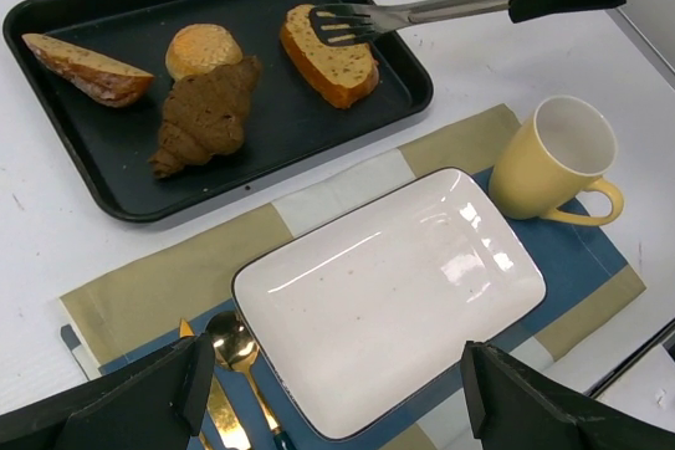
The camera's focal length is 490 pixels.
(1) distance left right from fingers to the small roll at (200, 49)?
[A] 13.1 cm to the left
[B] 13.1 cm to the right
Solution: A
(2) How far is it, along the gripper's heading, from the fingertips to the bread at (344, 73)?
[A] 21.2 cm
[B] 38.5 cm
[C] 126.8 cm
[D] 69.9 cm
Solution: B
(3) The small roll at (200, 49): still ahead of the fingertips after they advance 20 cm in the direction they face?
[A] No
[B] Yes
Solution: B
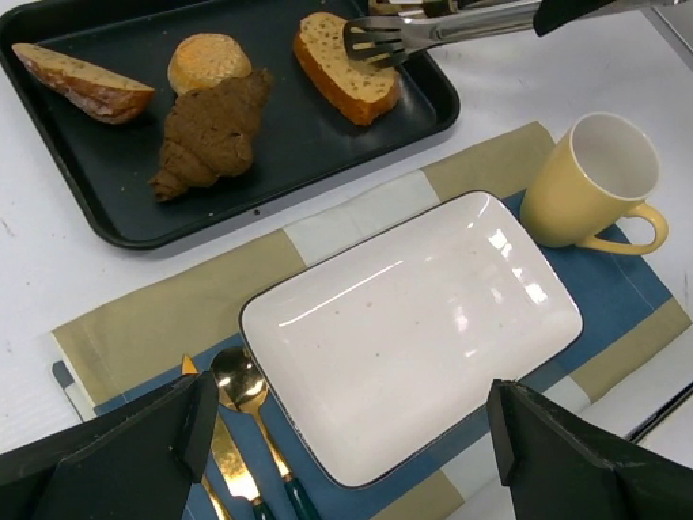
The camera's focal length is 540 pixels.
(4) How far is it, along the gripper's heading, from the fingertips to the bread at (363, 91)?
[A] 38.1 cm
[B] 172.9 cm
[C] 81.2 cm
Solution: A
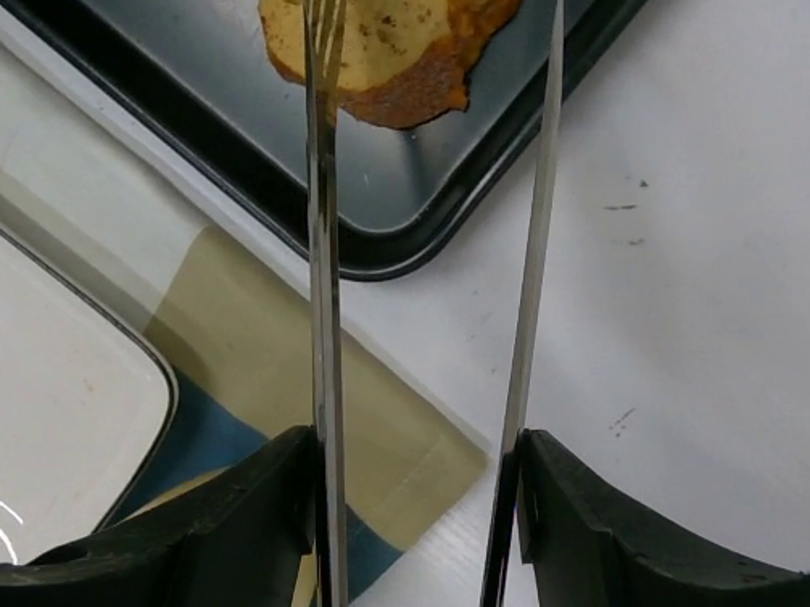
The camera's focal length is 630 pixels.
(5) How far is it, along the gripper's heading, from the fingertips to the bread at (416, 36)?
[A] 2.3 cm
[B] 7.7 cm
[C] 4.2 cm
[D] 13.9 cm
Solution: D
